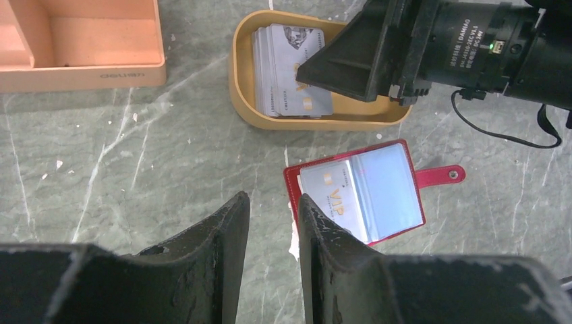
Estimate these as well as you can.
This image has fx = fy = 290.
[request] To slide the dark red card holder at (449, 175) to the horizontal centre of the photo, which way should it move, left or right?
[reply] left
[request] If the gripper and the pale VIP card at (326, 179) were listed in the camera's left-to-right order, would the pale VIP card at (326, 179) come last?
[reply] yes
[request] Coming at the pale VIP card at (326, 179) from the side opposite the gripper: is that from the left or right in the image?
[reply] right
